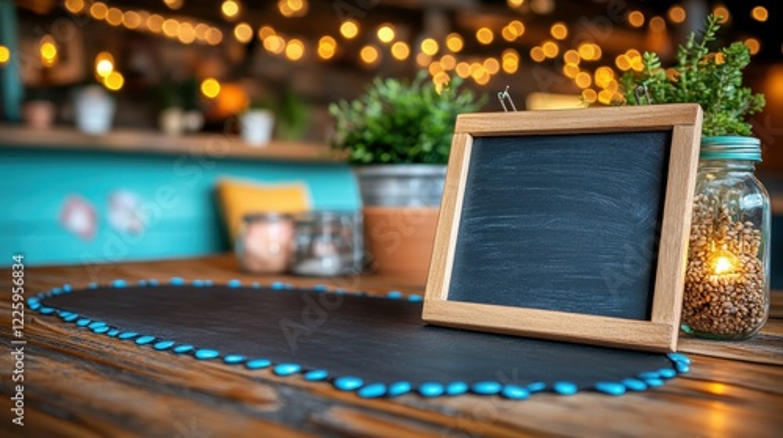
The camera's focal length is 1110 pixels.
Confirm or deny: the white ceramic pot @ (94, 110) is wider than 16 centimetres. True or false?
=> False.
Exceeds 12 centimetres in width: the chalkboard sign? True or false?
=> True.
Which has the lower depth value, the glass mason jar @ (727, 243) or the small jar on counter @ (328, 244)?
=> The glass mason jar.
I'm curious how wide the small jar on counter @ (328, 244) is. (in centimetres)
=> 9.0 centimetres.
Can you tell me which is farther away, the metal plant pot @ (401, 185) or the jar lid @ (730, 147)?
=> The metal plant pot.
